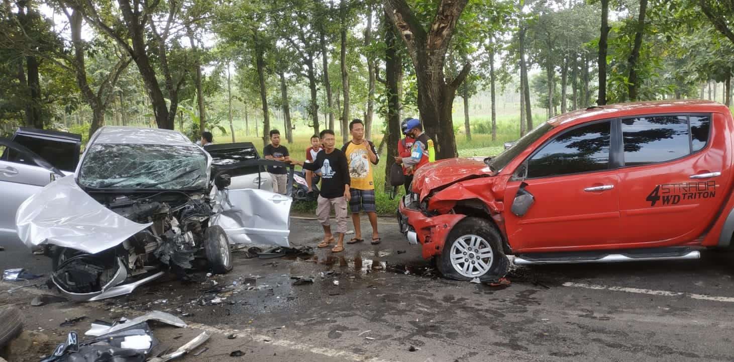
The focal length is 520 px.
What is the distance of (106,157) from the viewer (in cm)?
654

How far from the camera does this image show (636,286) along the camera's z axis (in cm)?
525

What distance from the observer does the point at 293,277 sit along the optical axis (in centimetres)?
612

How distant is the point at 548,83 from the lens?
1396 inches

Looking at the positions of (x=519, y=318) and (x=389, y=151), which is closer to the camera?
(x=519, y=318)

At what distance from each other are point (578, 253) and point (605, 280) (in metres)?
0.45

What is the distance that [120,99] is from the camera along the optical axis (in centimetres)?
4969

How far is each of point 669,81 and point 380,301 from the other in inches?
1543

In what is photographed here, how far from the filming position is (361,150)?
7578 millimetres

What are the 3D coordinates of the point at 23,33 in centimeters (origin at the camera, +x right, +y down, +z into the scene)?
(-1091, -468, 1638)

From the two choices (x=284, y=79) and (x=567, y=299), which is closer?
(x=567, y=299)

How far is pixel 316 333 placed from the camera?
430 cm

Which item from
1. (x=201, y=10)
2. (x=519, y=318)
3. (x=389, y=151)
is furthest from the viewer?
(x=201, y=10)

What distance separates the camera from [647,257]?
5273 millimetres

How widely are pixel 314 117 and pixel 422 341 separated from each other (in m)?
24.9

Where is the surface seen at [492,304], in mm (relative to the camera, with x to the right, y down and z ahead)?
(1183, 1161, 4855)

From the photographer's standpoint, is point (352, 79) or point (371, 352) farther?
point (352, 79)

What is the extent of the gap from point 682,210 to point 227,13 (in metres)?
16.8

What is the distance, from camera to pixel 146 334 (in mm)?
3992

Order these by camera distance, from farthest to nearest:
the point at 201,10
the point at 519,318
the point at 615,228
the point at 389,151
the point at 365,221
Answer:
the point at 201,10 → the point at 389,151 → the point at 365,221 → the point at 615,228 → the point at 519,318

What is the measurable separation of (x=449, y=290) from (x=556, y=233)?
1273 millimetres

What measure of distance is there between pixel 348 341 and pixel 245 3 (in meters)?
20.3

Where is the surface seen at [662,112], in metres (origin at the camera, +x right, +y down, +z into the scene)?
(3.10, -0.72, 5.40)
